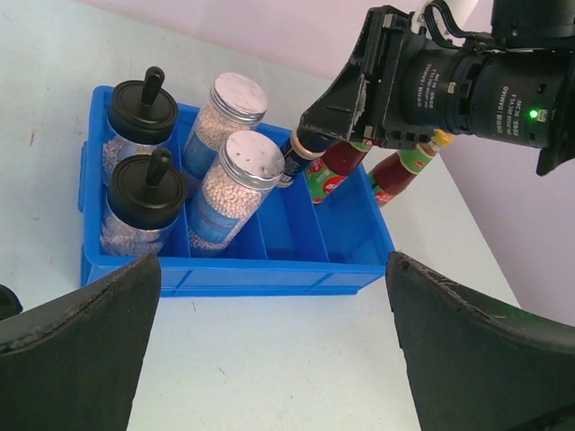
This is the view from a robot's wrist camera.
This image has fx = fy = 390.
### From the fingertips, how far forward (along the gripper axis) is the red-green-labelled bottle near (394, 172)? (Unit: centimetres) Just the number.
29.4

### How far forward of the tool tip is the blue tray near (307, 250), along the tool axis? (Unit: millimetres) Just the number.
190

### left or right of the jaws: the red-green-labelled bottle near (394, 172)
right

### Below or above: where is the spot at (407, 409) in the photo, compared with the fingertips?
below

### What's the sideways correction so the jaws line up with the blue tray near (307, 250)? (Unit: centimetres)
4.0 right

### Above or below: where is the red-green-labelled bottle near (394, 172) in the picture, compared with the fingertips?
above

